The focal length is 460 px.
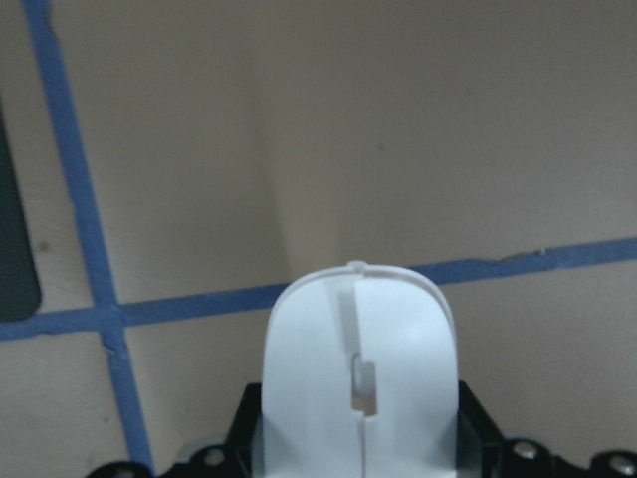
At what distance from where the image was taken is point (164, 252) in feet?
0.621

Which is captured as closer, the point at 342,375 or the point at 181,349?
the point at 342,375

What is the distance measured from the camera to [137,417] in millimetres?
202

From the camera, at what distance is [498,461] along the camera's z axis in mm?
112

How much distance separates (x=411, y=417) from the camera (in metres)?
0.129

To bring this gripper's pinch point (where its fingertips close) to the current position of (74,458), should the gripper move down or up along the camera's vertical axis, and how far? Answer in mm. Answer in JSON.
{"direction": "down", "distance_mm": 40}

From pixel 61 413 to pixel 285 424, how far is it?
12.6 centimetres

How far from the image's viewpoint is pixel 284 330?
0.130 metres

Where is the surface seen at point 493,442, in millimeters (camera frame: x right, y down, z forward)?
(43, 51, 115)

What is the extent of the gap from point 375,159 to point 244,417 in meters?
0.110

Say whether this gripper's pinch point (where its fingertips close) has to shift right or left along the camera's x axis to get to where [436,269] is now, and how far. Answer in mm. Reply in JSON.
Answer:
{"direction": "right", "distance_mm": 38}

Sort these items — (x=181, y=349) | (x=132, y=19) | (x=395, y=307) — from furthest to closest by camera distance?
(x=181, y=349), (x=132, y=19), (x=395, y=307)

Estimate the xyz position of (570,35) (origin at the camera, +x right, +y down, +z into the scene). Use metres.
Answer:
(0.100, -0.081, 0.183)

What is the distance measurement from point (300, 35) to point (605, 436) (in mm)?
229

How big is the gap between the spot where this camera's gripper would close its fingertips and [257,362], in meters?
0.057

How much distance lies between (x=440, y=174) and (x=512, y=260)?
50mm

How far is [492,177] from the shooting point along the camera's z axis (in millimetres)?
193

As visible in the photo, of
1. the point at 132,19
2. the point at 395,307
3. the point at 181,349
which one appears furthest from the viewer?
the point at 181,349

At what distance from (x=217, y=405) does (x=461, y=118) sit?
0.160 m

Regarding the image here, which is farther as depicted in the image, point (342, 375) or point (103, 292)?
point (103, 292)

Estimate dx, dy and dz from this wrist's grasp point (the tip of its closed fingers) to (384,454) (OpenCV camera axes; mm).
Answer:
(6, 3, -30)

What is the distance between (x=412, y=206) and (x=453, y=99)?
0.150ft

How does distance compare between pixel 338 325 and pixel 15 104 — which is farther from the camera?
pixel 15 104

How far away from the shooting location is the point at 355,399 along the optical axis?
0.423ft

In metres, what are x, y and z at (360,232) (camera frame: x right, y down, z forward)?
(0.017, -0.003, 0.193)

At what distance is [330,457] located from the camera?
0.427 ft

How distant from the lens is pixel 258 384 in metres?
0.151
